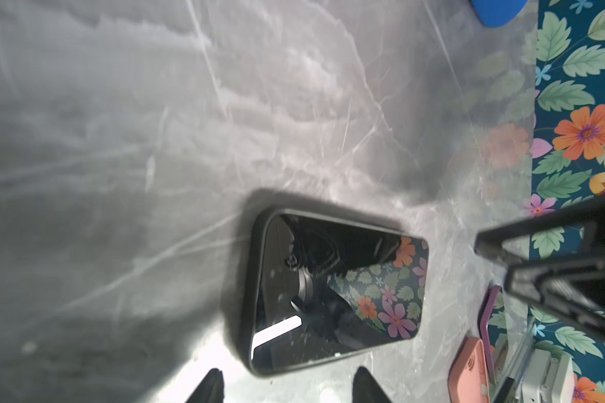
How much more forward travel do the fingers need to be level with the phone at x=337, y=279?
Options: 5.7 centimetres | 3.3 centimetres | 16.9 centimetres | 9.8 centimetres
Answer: 5.7 centimetres
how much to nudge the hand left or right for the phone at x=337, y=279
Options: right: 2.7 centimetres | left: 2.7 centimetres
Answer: right: 2.7 centimetres
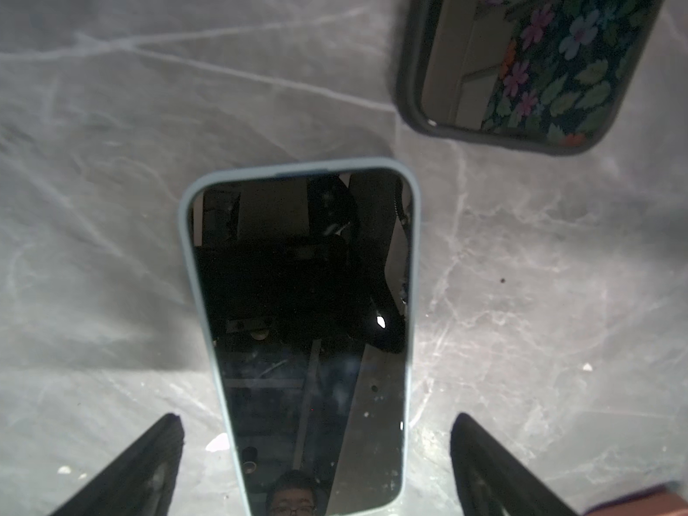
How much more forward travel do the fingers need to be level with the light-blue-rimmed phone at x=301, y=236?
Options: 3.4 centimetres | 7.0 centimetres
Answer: 3.4 centimetres
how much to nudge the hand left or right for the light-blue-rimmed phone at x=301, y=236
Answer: left: 0.5 centimetres
